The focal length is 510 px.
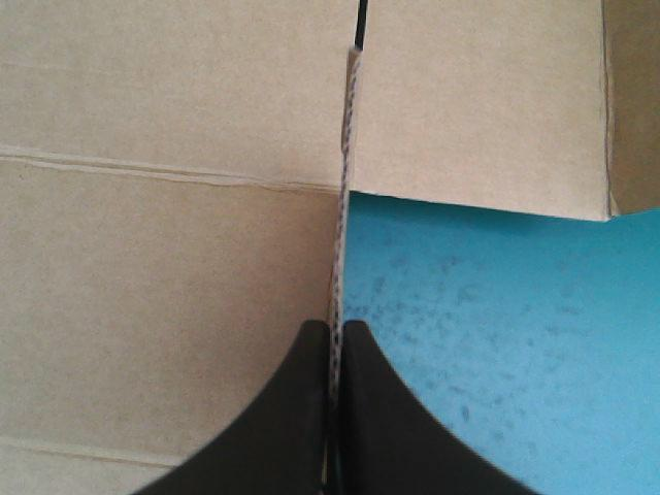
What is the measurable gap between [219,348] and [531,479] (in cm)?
13.4

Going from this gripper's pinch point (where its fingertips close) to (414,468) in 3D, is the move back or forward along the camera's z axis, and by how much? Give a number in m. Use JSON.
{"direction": "back", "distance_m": 0.058}

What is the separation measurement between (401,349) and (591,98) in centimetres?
14.6

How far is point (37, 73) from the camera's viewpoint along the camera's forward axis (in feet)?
0.712

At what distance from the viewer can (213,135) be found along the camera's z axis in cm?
21.8

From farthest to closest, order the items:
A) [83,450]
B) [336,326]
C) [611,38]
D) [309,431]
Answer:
[611,38] > [83,450] > [336,326] > [309,431]

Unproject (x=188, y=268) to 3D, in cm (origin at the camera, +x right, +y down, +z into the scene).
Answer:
(-5.6, 1.8, 20.4)

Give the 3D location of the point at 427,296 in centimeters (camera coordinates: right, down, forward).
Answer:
(4.1, 3.1, 21.4)

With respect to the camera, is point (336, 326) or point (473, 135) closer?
point (336, 326)

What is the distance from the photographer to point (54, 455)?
18.6 cm

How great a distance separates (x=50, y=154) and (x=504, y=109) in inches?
7.73

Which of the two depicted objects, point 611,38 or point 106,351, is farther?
point 611,38

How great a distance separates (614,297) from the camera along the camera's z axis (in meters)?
0.223

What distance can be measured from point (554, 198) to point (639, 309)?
61 mm

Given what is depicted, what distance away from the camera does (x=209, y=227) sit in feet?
0.685

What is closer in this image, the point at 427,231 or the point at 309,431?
the point at 309,431

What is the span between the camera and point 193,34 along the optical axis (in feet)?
0.744

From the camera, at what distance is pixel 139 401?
19.2 centimetres

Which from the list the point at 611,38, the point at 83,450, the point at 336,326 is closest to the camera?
the point at 336,326

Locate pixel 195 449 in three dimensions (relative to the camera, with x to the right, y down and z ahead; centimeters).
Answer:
(-4.9, 8.3, 19.0)

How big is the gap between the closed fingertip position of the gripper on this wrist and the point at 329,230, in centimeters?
9.5

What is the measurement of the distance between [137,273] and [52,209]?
0.142 ft

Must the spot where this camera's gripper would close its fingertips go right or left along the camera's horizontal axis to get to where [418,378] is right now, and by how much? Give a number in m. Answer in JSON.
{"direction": "right", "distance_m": 0.035}

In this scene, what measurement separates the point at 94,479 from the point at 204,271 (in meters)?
0.083

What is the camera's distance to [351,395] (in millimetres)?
89

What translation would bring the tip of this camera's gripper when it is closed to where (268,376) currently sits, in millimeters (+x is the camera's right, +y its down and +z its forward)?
(-25, 27, 75)

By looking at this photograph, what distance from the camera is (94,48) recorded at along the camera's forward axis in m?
0.221
